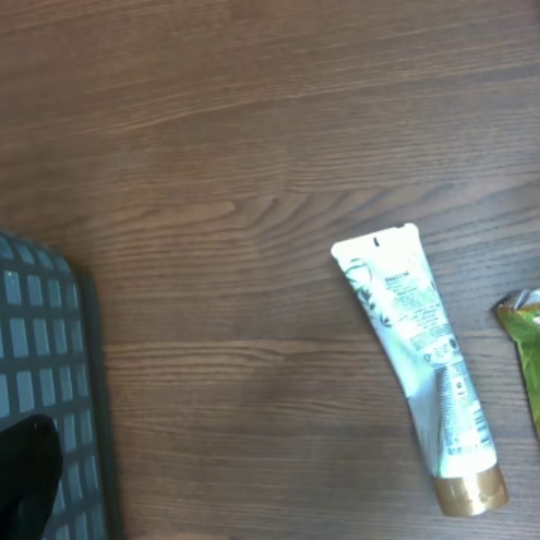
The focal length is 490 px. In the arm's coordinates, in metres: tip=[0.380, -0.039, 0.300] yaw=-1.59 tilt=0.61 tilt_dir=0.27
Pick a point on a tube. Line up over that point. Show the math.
Tube: pixel (381, 257)
Spot straight below the gripper: (379, 360)
Error right in the picture ≈ 0.004 m
Error up in the picture ≈ 0.080 m
Picture right, in the arm's axes = (cos(yaw), sin(yaw)) = (cos(-1.59), sin(-1.59)) = (-0.019, -1.000)
Picture up, in the arm's axes = (-sin(yaw), cos(yaw)) = (1.000, -0.019)
Move = error right × picture right + error up × picture up = 0.004 × (-0.019, -1.000) + 0.080 × (1.000, -0.019) = (0.080, -0.006) m
Target = tip + move = (0.380, -0.039) + (0.080, -0.006) = (0.460, -0.045) m
Distance to move = √(0.080² + (-0.006)²) = 0.080 m
Lined up to begin with (within 0.02 m)? 0.080 ≥ 0.02, so no
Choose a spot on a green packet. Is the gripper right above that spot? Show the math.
Green packet: pixel (537, 312)
Spot straight below the gripper: (379, 360)
Error right in the picture ≈ 0.107 m
Error up in the picture ≈ 0.036 m
Picture right, in the arm's axes = (cos(yaw), sin(yaw)) = (cos(-1.59), sin(-1.59)) = (-0.019, -1.000)
Picture up, in the arm's axes = (-sin(yaw), cos(yaw)) = (1.000, -0.019)
Move = error right × picture right + error up × picture up = 0.107 × (-0.019, -1.000) + 0.036 × (1.000, -0.019) = (0.034, -0.108) m
Target = tip + move = (0.380, -0.039) + (0.034, -0.108) = (0.414, -0.147) m
Distance to move = √(0.034² + (-0.108)²) = 0.113 m
Lined up (within 0.02 m)? 0.113 ≥ 0.02, so no
